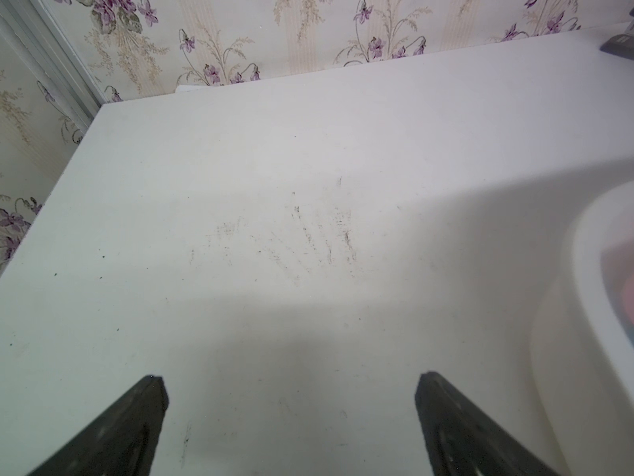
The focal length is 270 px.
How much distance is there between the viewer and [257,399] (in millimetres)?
152

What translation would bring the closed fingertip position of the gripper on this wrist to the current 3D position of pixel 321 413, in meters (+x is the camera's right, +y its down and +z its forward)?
(0.010, 0.041, 0.052)

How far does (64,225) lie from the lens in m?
0.23

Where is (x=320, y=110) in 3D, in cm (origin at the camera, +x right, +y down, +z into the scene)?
(0.2, -13.7, 30.7)

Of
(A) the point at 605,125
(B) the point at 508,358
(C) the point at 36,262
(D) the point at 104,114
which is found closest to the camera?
(B) the point at 508,358

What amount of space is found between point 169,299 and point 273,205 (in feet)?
0.35

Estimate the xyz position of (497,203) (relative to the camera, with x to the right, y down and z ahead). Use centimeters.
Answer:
(13.8, -2.5, 21.9)

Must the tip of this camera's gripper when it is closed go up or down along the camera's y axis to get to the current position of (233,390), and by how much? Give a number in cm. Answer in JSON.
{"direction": "down", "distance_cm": 3.5}

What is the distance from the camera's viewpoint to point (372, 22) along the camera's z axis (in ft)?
1.13

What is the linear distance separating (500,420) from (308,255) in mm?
137

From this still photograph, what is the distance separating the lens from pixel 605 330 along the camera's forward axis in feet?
0.30

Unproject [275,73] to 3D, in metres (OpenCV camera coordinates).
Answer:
(-0.061, -0.219, 0.372)

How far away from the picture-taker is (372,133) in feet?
0.91

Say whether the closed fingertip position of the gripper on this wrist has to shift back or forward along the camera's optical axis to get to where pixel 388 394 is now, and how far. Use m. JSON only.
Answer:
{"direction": "forward", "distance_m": 0.057}

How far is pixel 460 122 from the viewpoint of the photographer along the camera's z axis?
0.28m

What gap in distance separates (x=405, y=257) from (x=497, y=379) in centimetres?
8.0

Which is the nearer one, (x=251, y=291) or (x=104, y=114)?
(x=251, y=291)

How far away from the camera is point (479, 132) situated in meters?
0.27

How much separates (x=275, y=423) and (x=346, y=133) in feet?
0.80

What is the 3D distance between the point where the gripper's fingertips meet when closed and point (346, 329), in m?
0.08

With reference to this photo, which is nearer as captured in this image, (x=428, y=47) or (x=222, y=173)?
(x=222, y=173)

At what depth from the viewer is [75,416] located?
14.9cm

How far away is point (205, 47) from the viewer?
1.098ft

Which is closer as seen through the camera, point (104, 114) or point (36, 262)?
point (36, 262)

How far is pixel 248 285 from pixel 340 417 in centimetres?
9.6

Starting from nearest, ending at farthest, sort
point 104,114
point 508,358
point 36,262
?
point 508,358, point 36,262, point 104,114

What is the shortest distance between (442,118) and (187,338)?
29.8 cm
